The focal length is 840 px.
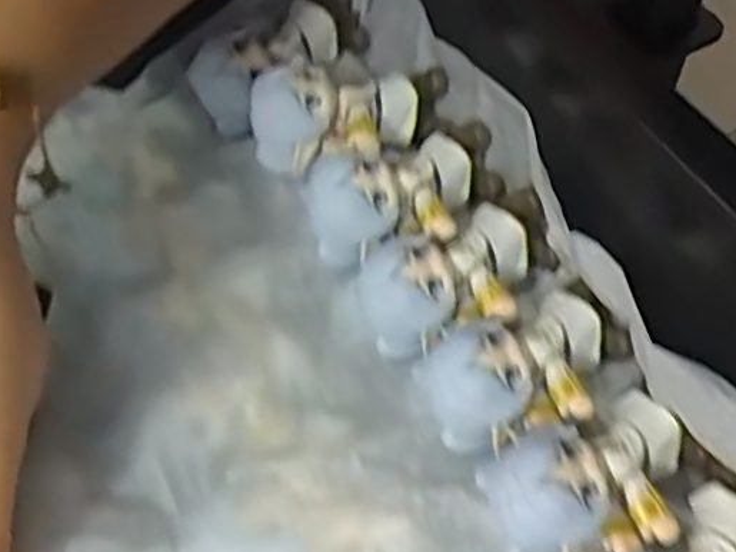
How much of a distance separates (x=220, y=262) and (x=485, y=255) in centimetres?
8.0

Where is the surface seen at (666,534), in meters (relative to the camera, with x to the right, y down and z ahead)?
(0.069, 0.059, 0.188)

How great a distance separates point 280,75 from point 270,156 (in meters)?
0.03

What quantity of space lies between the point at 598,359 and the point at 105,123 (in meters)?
0.18

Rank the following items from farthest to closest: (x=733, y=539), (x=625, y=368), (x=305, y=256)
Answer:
(x=305, y=256) > (x=625, y=368) > (x=733, y=539)

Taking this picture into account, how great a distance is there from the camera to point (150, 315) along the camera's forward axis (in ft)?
0.82

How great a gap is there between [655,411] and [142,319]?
0.14m

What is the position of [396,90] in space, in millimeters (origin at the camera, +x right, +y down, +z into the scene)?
(9, -59, 272)

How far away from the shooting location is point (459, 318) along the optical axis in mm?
228

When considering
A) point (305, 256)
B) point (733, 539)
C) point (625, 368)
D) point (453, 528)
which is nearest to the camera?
point (733, 539)

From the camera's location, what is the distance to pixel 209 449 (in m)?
0.23

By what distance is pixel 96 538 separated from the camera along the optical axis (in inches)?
8.23

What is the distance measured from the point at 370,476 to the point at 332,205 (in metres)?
0.07

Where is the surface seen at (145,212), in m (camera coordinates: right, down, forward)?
(-0.069, -0.020, 0.275)

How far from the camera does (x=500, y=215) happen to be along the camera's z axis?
0.24 m

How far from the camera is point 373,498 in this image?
212 millimetres

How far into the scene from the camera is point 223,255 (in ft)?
0.85

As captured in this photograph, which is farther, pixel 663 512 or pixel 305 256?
pixel 305 256

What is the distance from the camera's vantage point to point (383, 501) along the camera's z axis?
0.21 meters

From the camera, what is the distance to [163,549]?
0.21 m

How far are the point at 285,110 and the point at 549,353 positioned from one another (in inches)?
4.28

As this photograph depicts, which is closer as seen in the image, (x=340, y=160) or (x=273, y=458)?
(x=273, y=458)

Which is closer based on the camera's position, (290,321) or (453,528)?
(453,528)
